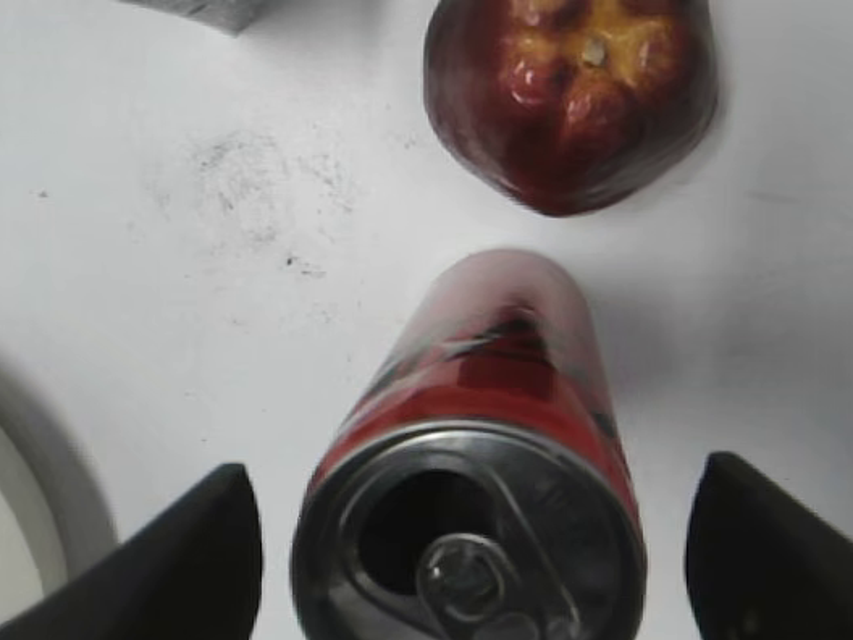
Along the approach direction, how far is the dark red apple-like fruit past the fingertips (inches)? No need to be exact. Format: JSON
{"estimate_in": 3}
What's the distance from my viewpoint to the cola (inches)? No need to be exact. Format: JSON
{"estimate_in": 5}
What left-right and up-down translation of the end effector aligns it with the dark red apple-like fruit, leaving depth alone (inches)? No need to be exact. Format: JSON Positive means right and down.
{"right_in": 1, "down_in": -2}
